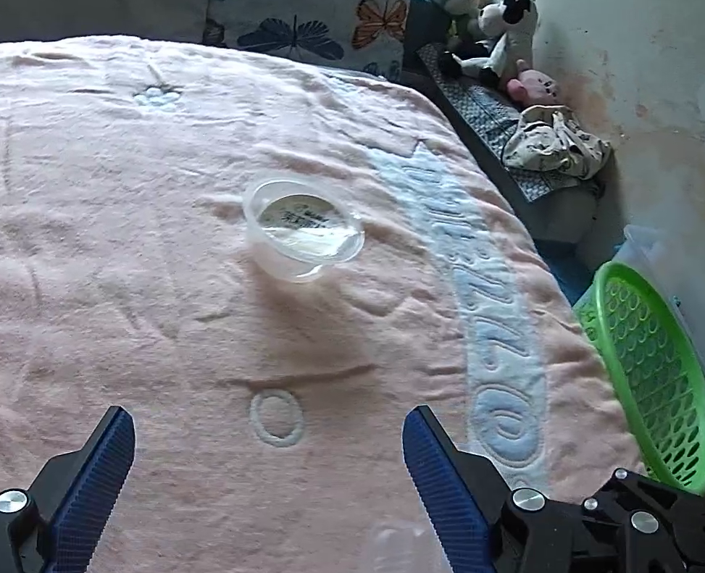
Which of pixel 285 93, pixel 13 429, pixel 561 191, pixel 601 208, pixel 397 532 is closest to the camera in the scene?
pixel 13 429

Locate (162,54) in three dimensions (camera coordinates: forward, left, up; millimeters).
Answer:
(375, 179, 237)

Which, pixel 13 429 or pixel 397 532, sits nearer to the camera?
pixel 13 429

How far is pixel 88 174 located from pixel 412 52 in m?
1.273

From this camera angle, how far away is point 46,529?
55mm

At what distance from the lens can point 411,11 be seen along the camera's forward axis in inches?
45.92

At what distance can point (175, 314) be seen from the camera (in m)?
0.206

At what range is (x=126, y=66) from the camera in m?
0.339

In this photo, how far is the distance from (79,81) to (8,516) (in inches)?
14.63

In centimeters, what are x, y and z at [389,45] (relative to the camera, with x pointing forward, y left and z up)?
(111.7, -13.0, 66.7)

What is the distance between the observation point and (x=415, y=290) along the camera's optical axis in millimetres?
290

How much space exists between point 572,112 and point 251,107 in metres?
1.106

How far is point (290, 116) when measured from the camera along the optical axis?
0.374 metres

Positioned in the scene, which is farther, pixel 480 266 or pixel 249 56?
pixel 249 56

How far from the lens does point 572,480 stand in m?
0.245

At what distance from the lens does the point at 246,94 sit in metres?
0.373

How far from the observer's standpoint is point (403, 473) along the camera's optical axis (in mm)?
205

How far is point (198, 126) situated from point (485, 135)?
0.991 meters

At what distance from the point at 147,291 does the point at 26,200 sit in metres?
0.103

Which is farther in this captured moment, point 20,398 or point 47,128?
point 47,128

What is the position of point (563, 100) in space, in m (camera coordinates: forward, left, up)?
(1.125, -0.641, 0.533)

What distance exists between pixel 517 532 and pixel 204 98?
37.8 cm

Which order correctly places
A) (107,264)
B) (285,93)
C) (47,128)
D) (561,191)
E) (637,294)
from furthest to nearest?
(561,191)
(637,294)
(285,93)
(47,128)
(107,264)
